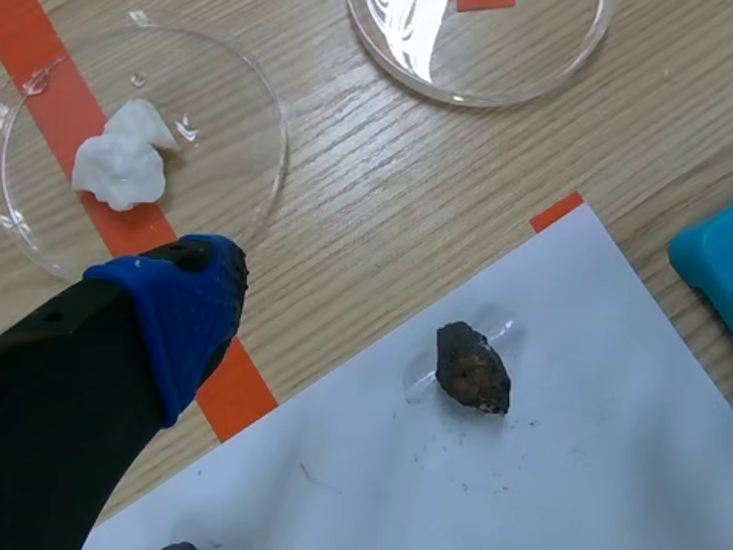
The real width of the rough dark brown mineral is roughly 2cm.
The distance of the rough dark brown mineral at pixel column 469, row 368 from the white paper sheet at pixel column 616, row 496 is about 6cm.
